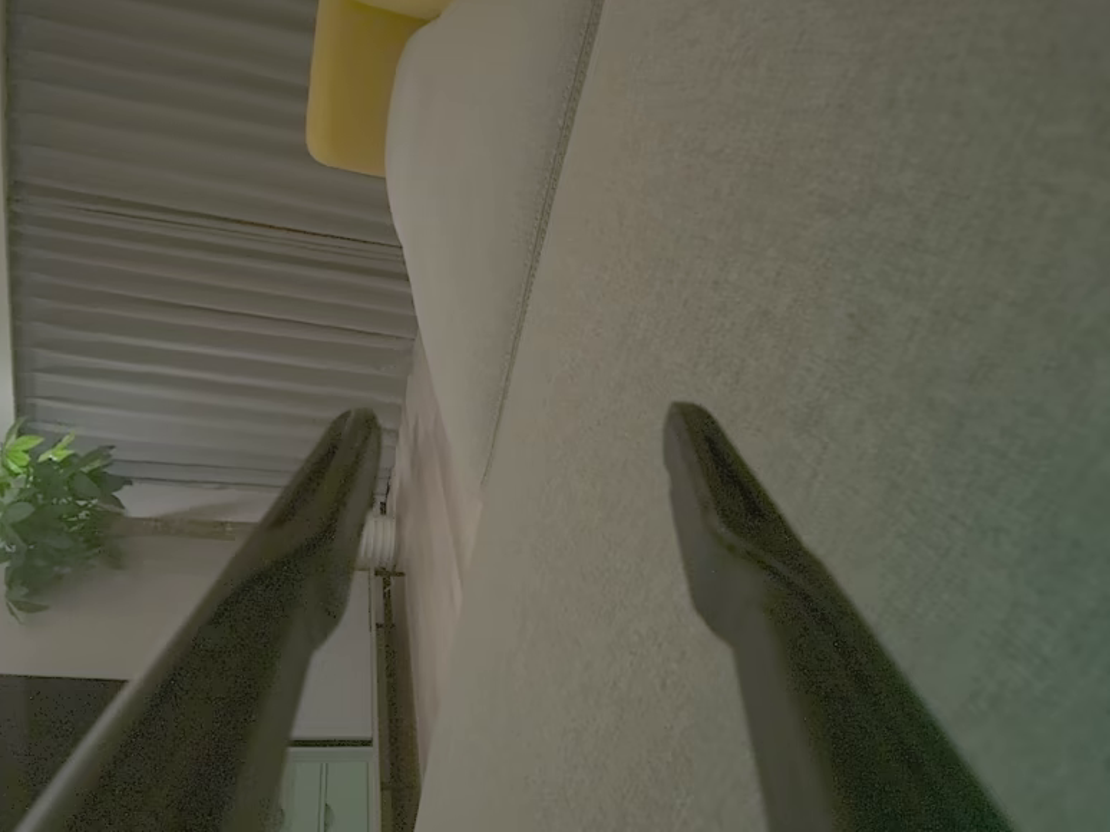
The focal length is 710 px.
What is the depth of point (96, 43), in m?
3.190
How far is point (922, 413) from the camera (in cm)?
13.0
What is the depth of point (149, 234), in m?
3.544
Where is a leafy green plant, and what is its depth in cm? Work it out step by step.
Position in the image: (42, 507)
Opposite edges: (28, 613), (53, 446)
Size in the image = √((53 − 28)² + (613 − 446)²) = 169 px
Physical size ≈ 74.3 cm
Depth = focal length × physical size ÷ size in the image = 710 × 74.3 ÷ 169 = 312.1 cm
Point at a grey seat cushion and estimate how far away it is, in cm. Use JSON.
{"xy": [545, 16], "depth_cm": 56.8}
